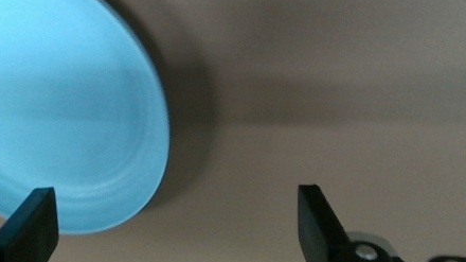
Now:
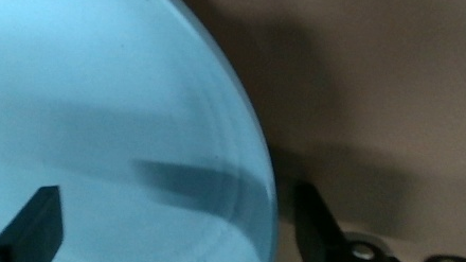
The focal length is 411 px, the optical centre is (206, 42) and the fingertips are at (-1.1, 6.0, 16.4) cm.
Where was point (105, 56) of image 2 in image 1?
[69, 43]
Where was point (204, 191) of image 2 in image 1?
[137, 115]
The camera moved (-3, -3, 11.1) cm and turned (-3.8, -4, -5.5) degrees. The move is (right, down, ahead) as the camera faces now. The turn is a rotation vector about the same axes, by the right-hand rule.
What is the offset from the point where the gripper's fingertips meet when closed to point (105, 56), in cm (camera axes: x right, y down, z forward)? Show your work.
Match in image 1: (69, 43)
Lens distortion: small
Without the rotation = (69, 43) rotated by (3.8, 4, 5.5) degrees = (102, 4)
Parallax in y = 4 - 56 = -52 px
Pixels from centre = 4 - 42 = -38 px
Depth = (focal length * move down - pixels from centre * move ahead) / parallax = (411 * (-3) - (-38) * 11.1) / (-52) = (-1233 - (-421.8)) / (-52) = -811.2 / (-52) = 15.6 cm
Right of the camera = (x - centre x) * depth / focal length = (105 - 206) * 15.6 / 411 = -3.8 cm
Down from the camera = (y - centre y) * depth / focal length = (56 - 42) * 15.6 / 411 = 0.5 cm
Offset = (right, down, depth) - fingertips = (-3.8, 0.5, 15.6) - (-1.1, 6.0, 16.4) = (-2.7, -5.5, -0.8) cm
Would the fingertips close on that exact spot? no
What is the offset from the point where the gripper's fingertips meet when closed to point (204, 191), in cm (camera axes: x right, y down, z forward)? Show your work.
Match in image 1: (137, 115)
Lens distortion: small
Without the rotation = (137, 115) rotated by (3.8, 4, 5.5) degrees = (161, 81)
Parallax in y = 81 - 191 = -110 px
Pixels from centre = 81 - 42 = 39 px
Depth = (focal length * move down - pixels from centre * move ahead) / parallax = (411 * (-3) - 39 * 11.1) / (-110) = (-1233 - 432.9) / (-110) = -1665.9 / (-110) = 15.1 cm
Right of the camera = (x - centre x) * depth / focal length = (204 - 206) * 15.1 / 411 = -0.1 cm
Down from the camera = (y - centre y) * depth / focal length = (191 - 42) * 15.1 / 411 = 5.5 cm
Offset = (right, down, depth) - fingertips = (-0.1, 5.5, 15.1) - (-1.1, 6.0, 16.4) = (1.0, -0.5, -1.3) cm
Would the fingertips close on that exact spot? yes
